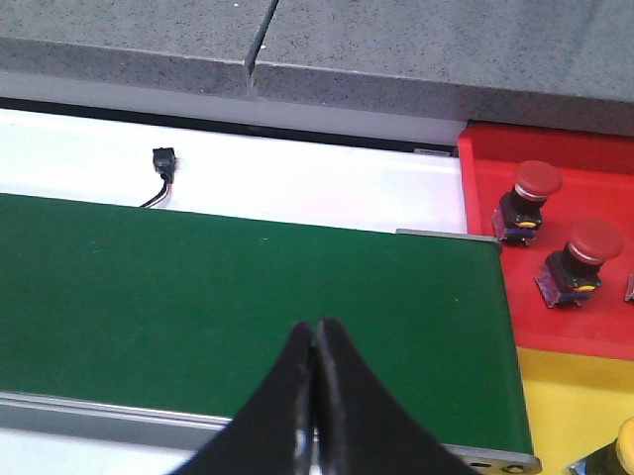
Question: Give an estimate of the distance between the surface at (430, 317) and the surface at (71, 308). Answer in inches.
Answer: 9.2 in

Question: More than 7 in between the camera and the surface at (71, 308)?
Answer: Yes

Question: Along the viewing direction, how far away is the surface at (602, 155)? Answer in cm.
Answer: 49.4 cm

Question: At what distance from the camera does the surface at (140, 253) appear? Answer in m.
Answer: 0.346 m

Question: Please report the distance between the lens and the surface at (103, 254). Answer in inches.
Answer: 13.6 in

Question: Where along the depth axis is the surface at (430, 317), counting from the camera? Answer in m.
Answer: 0.322 m

